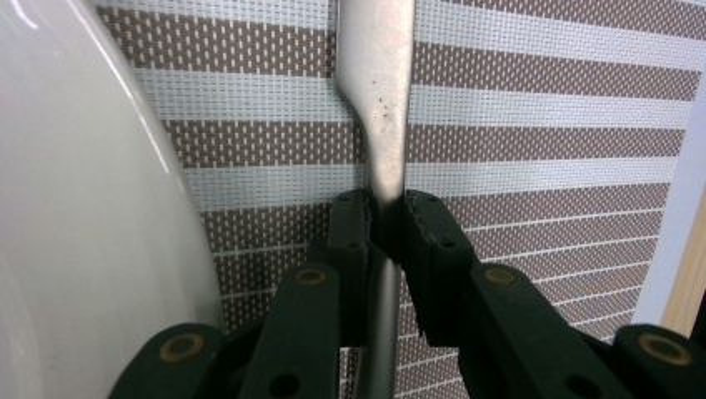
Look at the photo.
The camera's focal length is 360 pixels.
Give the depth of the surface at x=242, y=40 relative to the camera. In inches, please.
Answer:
Around 3.3 in.
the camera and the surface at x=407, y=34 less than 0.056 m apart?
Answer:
No.
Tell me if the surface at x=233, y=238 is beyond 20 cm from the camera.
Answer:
No.
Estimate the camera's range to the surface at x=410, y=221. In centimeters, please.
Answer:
Around 8.4 cm.
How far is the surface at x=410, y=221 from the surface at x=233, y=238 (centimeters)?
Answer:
Around 4.6 cm.
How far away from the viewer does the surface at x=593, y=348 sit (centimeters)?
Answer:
Around 6.0 cm.
